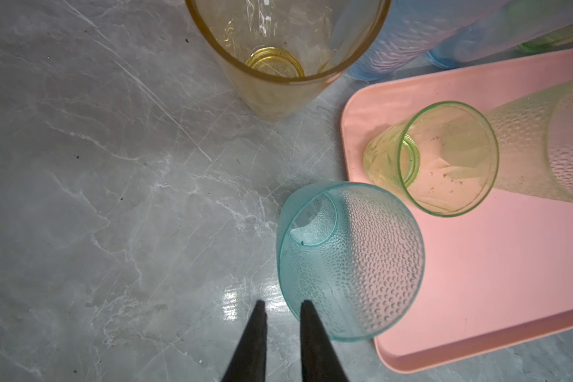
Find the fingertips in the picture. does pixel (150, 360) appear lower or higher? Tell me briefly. Pixel (150, 360) is lower in the picture.
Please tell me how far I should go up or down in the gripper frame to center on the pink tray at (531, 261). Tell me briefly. Shift 4.1 inches down.
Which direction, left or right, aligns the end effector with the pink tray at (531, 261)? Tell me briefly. Confirmed: right.
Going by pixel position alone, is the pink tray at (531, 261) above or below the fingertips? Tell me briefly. In the frame, the pink tray at (531, 261) is above the fingertips.
